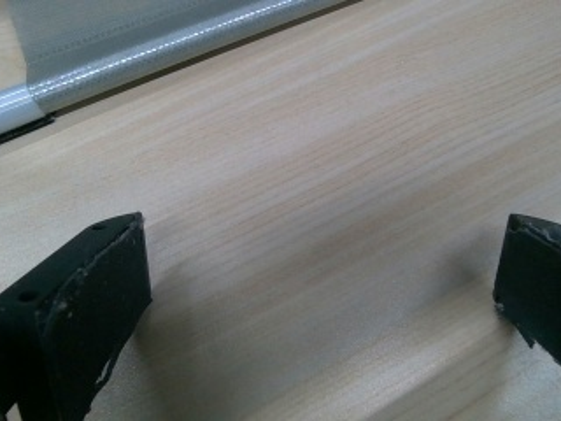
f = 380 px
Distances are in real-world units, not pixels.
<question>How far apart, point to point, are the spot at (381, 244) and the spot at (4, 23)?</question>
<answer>16.4 centimetres</answer>
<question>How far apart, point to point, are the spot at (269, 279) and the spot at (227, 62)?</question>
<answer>8.2 centimetres</answer>
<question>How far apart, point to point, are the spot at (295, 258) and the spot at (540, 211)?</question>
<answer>7.2 centimetres</answer>
